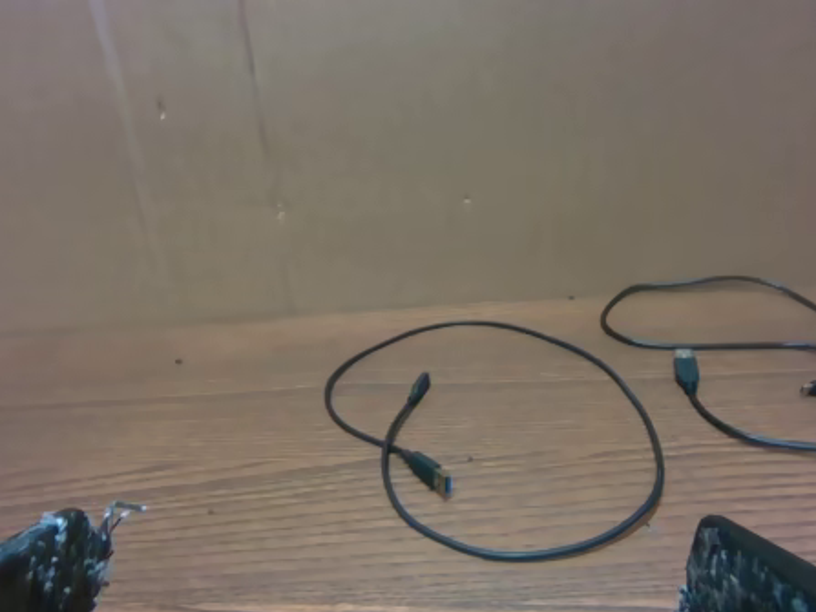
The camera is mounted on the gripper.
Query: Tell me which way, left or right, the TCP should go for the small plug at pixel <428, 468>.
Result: Right.
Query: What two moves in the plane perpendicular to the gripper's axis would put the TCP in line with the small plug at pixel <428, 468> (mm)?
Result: 14 mm right; 170 mm down.
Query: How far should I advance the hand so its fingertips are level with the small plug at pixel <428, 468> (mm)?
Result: About 237 mm.
